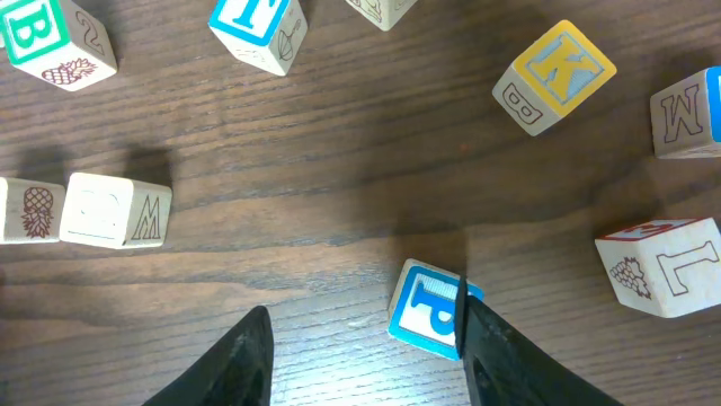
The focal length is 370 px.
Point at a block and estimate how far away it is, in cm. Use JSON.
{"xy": [561, 69], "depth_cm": 14.3}
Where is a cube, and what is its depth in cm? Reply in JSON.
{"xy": [421, 310], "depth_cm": 14.0}
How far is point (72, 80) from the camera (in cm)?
18.5
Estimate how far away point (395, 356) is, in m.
0.17
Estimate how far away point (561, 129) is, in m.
0.17
